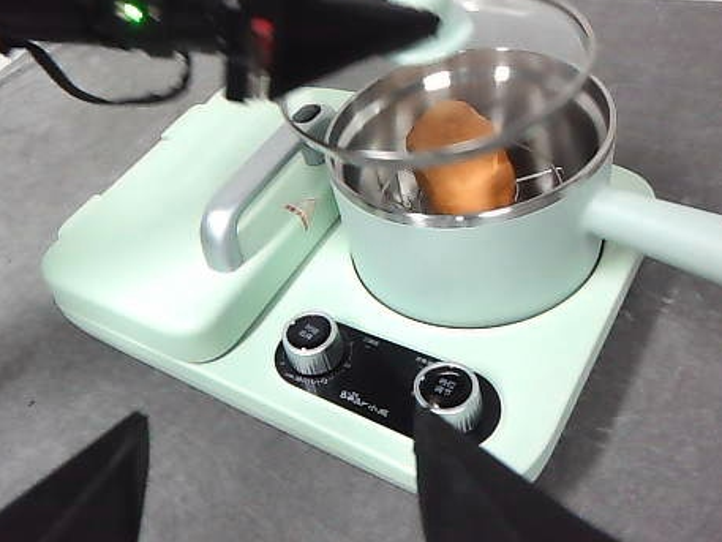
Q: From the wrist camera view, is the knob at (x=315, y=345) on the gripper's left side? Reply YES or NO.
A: NO.
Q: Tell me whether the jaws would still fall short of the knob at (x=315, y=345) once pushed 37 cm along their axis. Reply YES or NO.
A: NO.
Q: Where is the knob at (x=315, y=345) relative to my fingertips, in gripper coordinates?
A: 2.1 cm to the right; 11.4 cm down; 24.9 cm forward.
